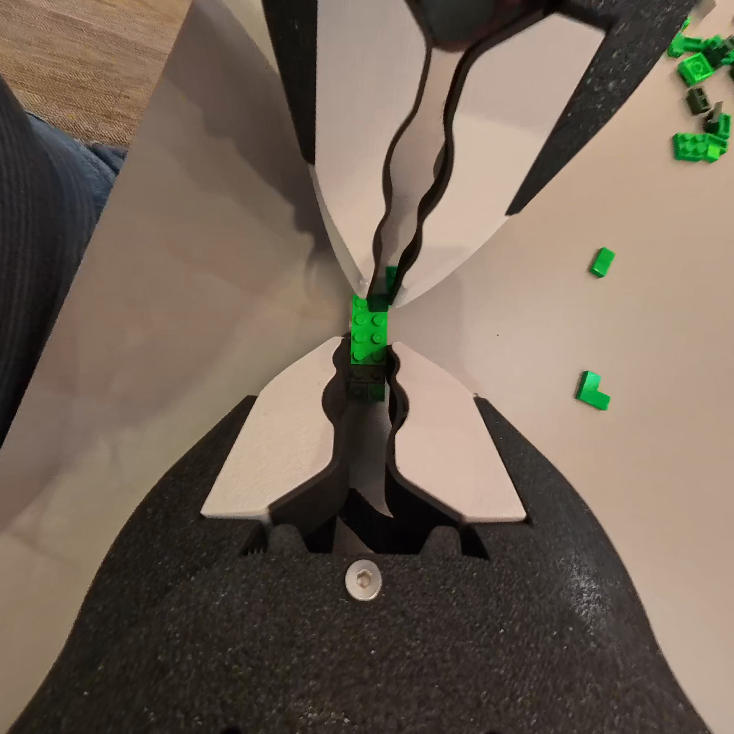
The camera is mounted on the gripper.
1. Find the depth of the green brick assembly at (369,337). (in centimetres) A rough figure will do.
14 cm, roughly.
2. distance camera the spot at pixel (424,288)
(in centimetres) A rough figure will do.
Estimated at 13 cm.
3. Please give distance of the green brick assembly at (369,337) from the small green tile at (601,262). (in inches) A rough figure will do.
Looks like 5 in.
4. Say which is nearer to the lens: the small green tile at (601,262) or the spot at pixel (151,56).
Going with the small green tile at (601,262).
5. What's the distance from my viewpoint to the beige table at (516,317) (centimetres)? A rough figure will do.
Roughly 16 cm from the viewpoint.
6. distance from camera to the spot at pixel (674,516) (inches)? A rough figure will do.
Maybe 6 in.
